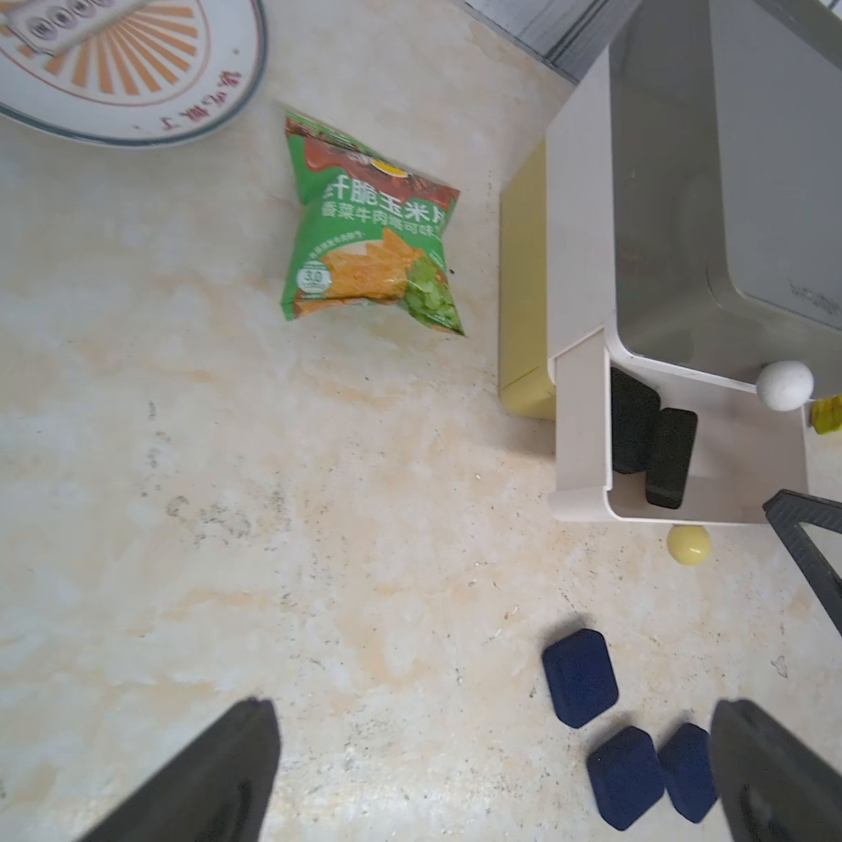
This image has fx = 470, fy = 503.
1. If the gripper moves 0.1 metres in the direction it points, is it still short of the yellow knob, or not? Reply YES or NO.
YES
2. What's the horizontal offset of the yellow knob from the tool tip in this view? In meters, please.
0.142 metres right
